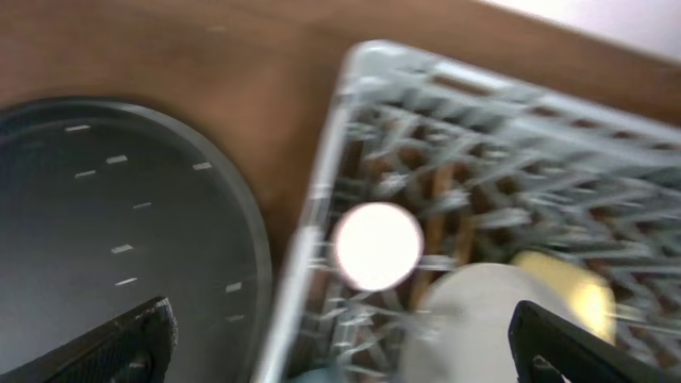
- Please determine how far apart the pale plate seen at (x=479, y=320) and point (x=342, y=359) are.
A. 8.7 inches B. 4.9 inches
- B
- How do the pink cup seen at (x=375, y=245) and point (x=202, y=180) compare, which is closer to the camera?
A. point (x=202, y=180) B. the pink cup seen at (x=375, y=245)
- B
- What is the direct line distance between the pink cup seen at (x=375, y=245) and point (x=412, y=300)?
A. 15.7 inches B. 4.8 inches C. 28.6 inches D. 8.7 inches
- B
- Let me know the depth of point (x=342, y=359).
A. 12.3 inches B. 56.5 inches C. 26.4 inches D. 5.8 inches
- A
